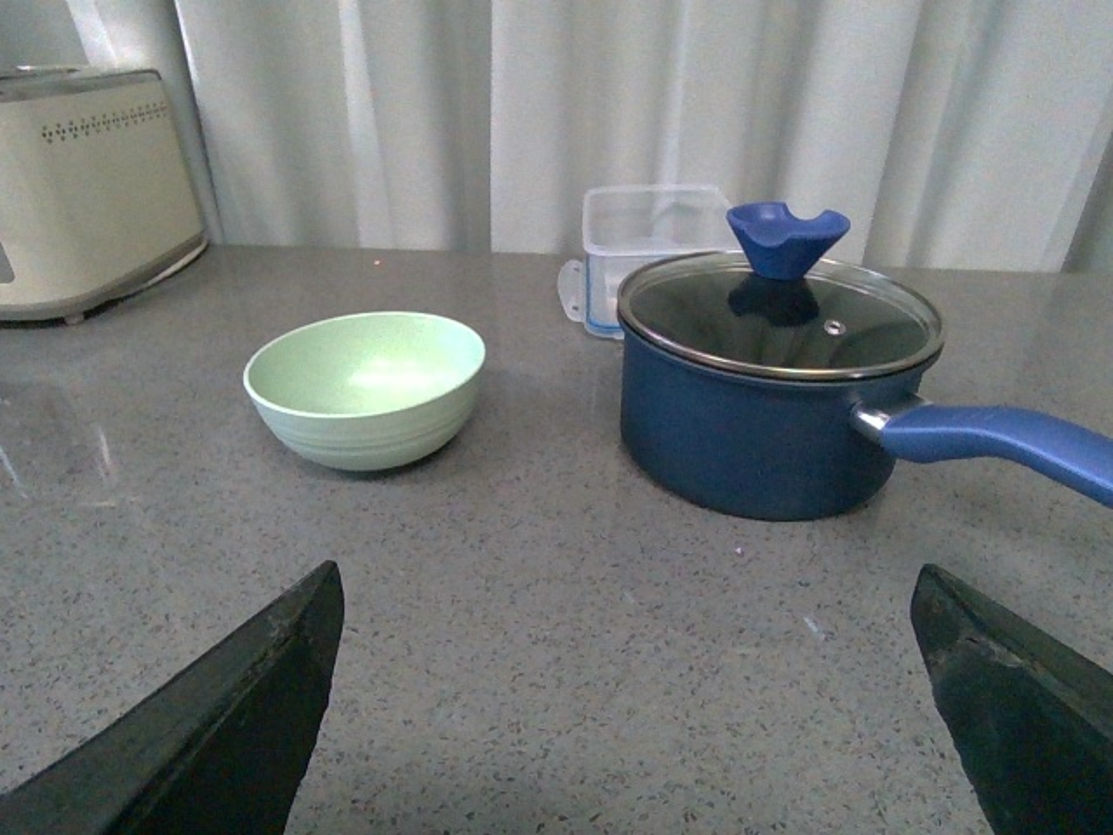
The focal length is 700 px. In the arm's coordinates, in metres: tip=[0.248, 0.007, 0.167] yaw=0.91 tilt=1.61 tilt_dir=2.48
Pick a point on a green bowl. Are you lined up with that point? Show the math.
Green bowl: at (366, 392)
Spot straight below the gripper: below the image
Gap right in the image ≈ -0.134 m
Gap up in the image ≈ 0.322 m
Image right, in the arm's axes = (cos(yaw), sin(yaw)) = (cos(0.91), sin(0.91)) = (0.614, 0.790)
Image up, in the arm's axes = (-sin(yaw), cos(yaw)) = (-0.790, 0.614)
Move = gap right × image right + gap up × image up = -0.134 × (0.614, 0.790) + 0.322 × (-0.790, 0.614) = (-0.337, 0.092) m
Target = tip + move = (0.248, 0.007) + (-0.337, 0.092) = (-0.089, 0.099) m
Length of the move = √((-0.337)² + 0.092²) = 0.349 m
Lined up (within 0.02 m)? 0.349 ≥ 0.02, so no
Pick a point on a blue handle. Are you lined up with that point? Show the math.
Blue handle: at (783, 244)
Spot straight below the gripper: below the image
Gap right in the image ≈ 0.101 m
Gap up in the image ≈ 0.258 m
Image right, in the arm's axes = (cos(yaw), sin(yaw)) = (cos(0.91), sin(0.91)) = (0.614, 0.790)
Image up, in the arm's axes = (-sin(yaw), cos(yaw)) = (-0.790, 0.614)
Move = gap right × image right + gap up × image up = 0.101 × (0.614, 0.790) + 0.258 × (-0.790, 0.614) = (-0.142, 0.238) m
Target = tip + move = (0.248, 0.007) + (-0.142, 0.238) = (0.106, 0.245) m
Length of the move = √((-0.142)² + 0.238²) = 0.277 m
Lined up (within 0.02 m)? 0.277 ≥ 0.02, so no
